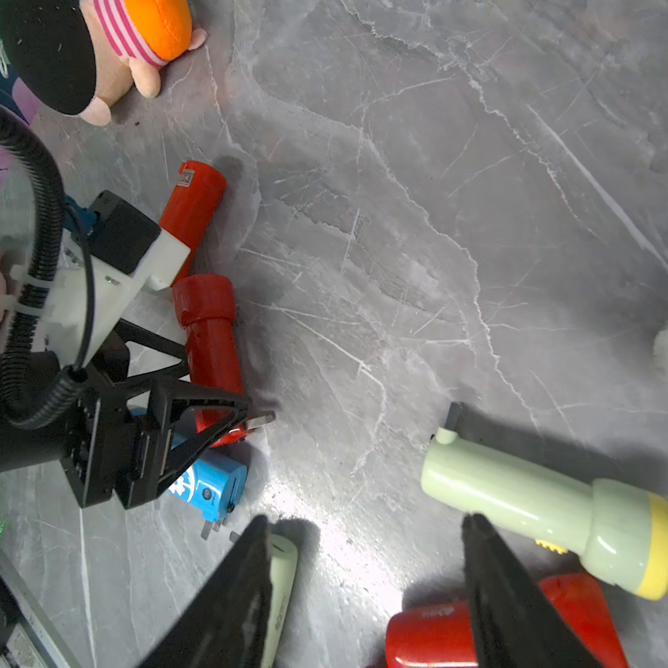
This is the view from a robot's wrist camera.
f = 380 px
Would the gripper still be short of the pale green flashlight seen at (543, 512) after advancing 34 mm in the direction it points? Reply YES or NO.
YES
does the tool need to go right to center on the pale green flashlight seen at (543, 512)
Reply YES or NO.
YES
